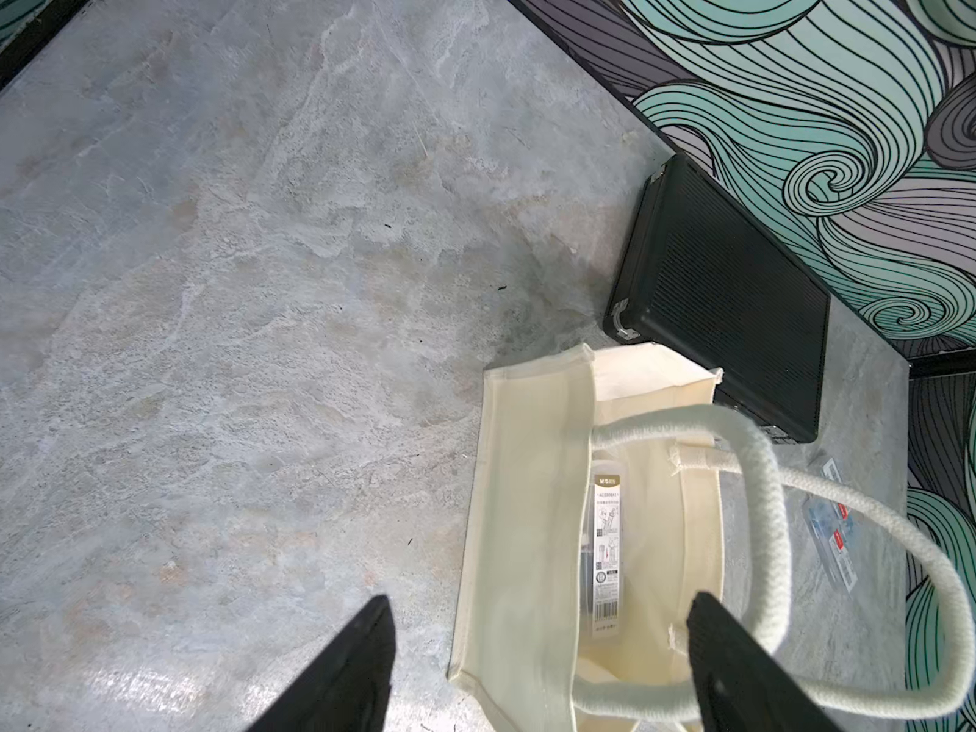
The side of the gripper that the canvas bag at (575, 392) is on is the right.
The gap between the jaw tips and the labelled case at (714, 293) is about 42.9 centimetres.
Counting only the direction the gripper points, the canvas bag is ahead of the jaw tips by 15.9 centimetres.
